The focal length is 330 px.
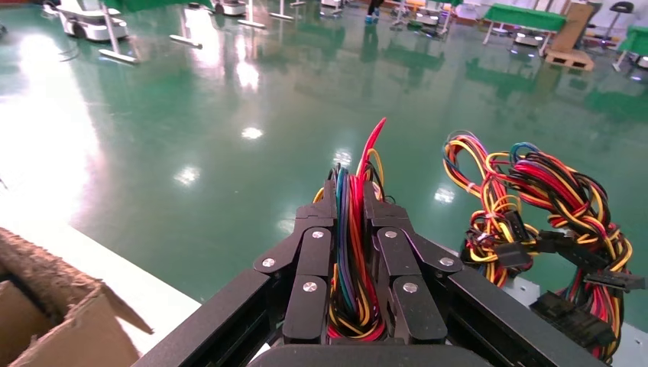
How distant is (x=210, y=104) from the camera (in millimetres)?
2526

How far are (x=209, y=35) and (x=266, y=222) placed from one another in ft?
10.23

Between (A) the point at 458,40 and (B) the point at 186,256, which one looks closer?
(B) the point at 186,256

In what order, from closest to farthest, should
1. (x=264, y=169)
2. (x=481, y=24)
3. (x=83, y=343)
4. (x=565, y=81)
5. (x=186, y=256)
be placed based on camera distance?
(x=83, y=343) → (x=186, y=256) → (x=264, y=169) → (x=565, y=81) → (x=481, y=24)

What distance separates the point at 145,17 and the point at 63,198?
11.345 feet

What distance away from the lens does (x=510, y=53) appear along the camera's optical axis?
4.49 m

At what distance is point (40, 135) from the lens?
6.711 ft

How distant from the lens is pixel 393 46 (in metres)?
4.16

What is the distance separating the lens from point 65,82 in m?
2.62

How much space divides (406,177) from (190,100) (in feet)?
5.66

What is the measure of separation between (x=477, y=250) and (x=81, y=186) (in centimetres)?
202.8

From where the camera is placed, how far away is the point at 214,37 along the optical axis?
379.4 centimetres

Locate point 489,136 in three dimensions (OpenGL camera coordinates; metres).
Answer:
(1.270, 0.397, -2.589)

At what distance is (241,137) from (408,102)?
4.985 ft

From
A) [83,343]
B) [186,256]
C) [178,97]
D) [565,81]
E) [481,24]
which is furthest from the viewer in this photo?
[481,24]

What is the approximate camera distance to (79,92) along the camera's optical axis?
250.7cm

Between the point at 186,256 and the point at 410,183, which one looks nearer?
the point at 186,256

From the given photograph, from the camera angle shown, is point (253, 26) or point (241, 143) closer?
point (241, 143)

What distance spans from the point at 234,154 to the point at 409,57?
2701mm

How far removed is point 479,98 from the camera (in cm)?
315.5

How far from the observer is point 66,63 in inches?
114.01

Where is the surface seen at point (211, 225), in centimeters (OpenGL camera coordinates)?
(-55.1, -18.4, -158.9)

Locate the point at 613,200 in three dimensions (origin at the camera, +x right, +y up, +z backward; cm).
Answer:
(181.1, -8.4, -208.5)
